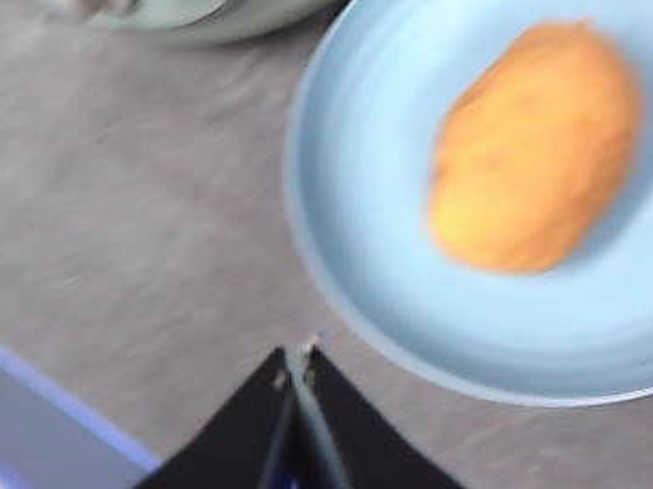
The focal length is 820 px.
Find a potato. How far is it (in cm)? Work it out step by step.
Location: (539, 140)
Edge pixels: (454, 257), (612, 46)
Apparent size = √((612 − 454)² + (257 − 46)²) = 264 px
Actual size ≈ 8.7 cm
Distance from the camera = focal length × actual size / apparent size = 820 × 8.7 / 264 = 27.0 cm
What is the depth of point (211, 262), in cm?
35.2
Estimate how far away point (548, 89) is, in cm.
26.5
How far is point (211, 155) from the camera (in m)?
0.37
